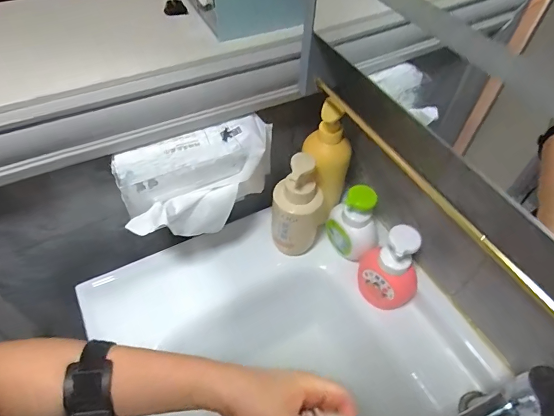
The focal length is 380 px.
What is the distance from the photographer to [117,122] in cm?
48.4

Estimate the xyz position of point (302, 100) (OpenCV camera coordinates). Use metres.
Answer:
(0.039, -0.166, 0.593)

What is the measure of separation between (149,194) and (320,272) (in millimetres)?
312

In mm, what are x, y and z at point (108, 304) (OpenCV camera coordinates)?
(-267, 152, 609)

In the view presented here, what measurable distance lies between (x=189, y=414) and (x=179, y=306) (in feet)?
0.539

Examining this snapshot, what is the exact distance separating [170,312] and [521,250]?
0.538 metres

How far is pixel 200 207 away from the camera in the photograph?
554 millimetres

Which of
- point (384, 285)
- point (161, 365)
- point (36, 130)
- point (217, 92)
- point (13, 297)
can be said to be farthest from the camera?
point (13, 297)

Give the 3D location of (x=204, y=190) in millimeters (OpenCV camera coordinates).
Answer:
(-104, -25, 552)

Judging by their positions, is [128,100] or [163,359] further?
[128,100]

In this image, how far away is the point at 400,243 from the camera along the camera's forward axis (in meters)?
0.518

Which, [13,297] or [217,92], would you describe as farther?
[13,297]

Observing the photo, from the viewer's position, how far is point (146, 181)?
19.54 inches

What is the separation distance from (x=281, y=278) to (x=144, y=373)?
35.4 cm

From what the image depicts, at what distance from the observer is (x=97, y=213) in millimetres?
608

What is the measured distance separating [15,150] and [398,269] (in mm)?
516

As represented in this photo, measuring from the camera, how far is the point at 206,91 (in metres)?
0.516

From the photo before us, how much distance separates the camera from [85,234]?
0.629m

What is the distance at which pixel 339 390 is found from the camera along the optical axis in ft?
1.122

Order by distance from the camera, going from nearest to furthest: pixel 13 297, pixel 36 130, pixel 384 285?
pixel 36 130, pixel 384 285, pixel 13 297

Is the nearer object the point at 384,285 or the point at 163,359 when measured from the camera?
the point at 163,359

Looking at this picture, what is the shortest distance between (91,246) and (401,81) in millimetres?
592

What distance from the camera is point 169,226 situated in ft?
1.741
